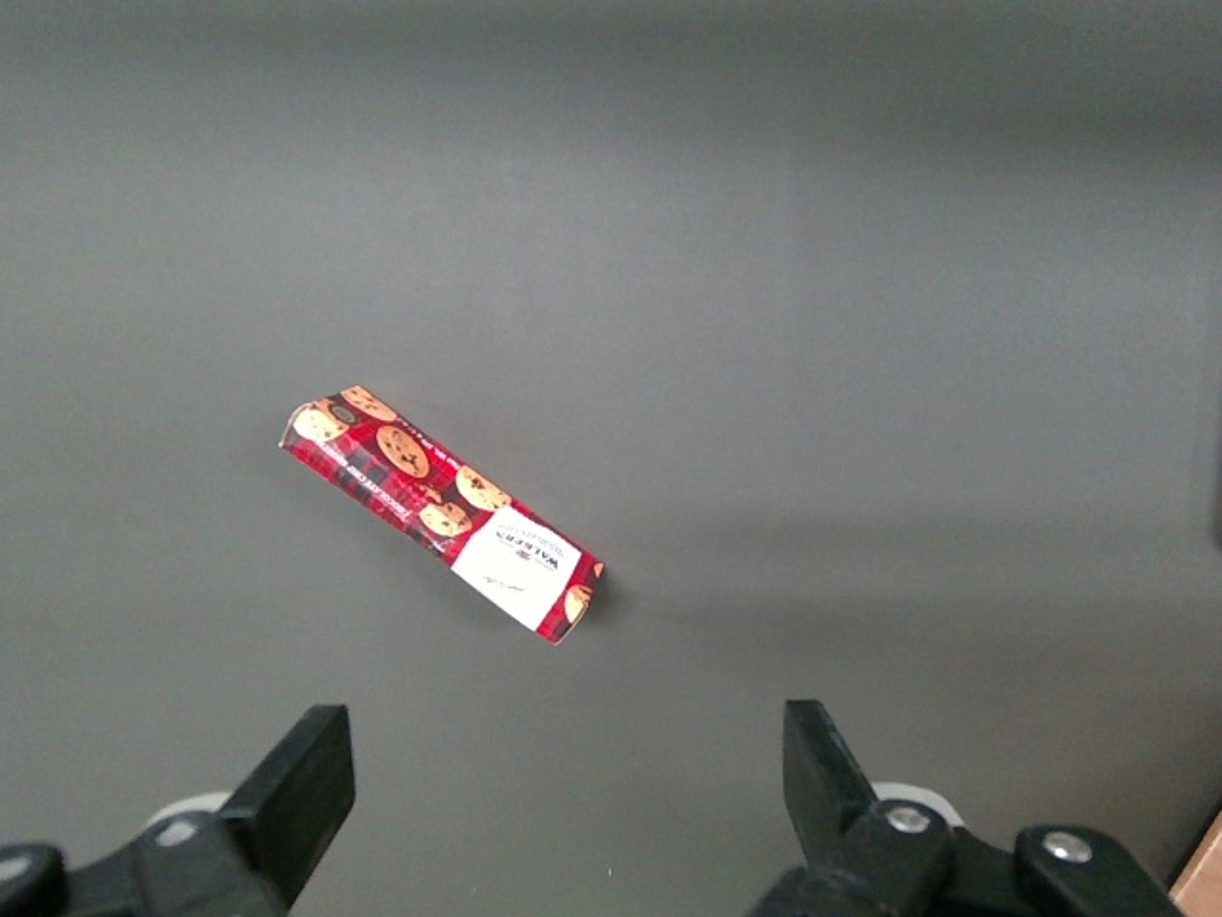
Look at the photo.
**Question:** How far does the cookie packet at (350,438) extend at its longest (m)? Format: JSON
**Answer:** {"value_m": 0.233}

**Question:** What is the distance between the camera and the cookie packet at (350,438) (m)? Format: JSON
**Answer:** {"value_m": 0.492}

